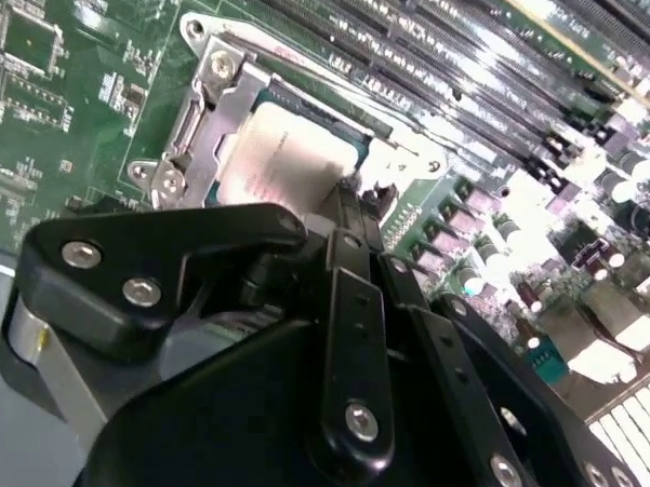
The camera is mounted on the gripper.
The spot at pixel (16, 95) lies at roughly 14.3 cm from the camera.
Relative to the camera, the cpu cover at pixel (203, 109) sits at a depth of 14.1 cm.
The camera sees the spot at pixel (44, 486) at a depth of 25.2 cm.
From the viewpoint of this photo, the spot at pixel (17, 248) is 17.4 cm away.
Of the spot at pixel (553, 364) and the spot at pixel (269, 58), the one sitting further away is the spot at pixel (553, 364).
The distance from the camera to the spot at pixel (548, 443) is 8.7 cm.
By my estimate, the spot at pixel (476, 366) is 10.7 cm from the camera.
Measured in 3D, the distance from the spot at pixel (476, 366) to the cpu cover at pixel (203, 109) is 11.4 cm.
